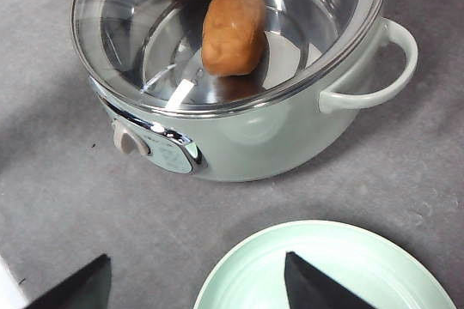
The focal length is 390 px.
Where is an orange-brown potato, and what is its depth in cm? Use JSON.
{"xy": [234, 37], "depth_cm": 32.7}
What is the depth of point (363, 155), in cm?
36.1
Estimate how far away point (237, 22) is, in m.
0.329
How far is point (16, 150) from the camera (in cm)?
46.3
